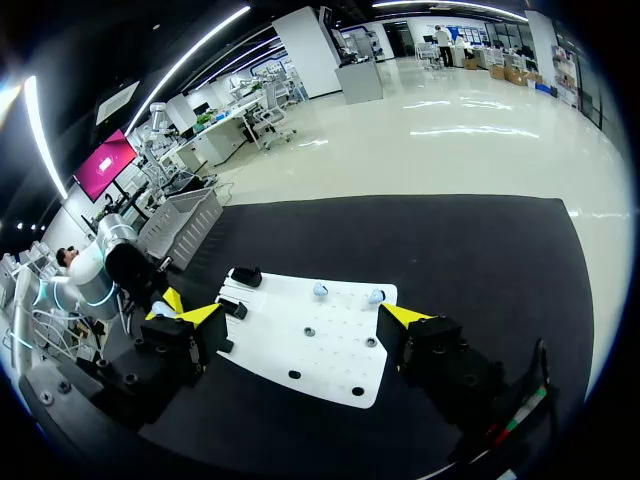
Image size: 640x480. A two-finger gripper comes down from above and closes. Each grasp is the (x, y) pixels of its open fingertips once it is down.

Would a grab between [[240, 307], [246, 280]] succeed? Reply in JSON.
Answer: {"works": false, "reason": "finger_hits_object"}

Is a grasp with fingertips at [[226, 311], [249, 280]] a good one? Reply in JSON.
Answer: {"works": false, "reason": "finger_hits_object"}

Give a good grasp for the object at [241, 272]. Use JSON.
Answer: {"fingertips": [[247, 294], [253, 268]]}

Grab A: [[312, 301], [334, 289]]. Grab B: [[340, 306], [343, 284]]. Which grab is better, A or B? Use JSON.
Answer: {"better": "A", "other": "misses"}

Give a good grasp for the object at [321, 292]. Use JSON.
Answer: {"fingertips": [[312, 303], [334, 287]]}

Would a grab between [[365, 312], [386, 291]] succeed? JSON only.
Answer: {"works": true}

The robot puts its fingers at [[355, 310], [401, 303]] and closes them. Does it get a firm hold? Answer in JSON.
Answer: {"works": true}

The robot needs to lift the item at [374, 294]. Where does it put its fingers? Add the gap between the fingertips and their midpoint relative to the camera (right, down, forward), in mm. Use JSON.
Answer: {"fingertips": [[362, 307], [393, 298]], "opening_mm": 40, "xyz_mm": [85, 84, 239]}

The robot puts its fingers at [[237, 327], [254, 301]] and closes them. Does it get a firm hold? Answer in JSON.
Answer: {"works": true}

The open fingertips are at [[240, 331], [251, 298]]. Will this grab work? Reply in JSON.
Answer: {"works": true}

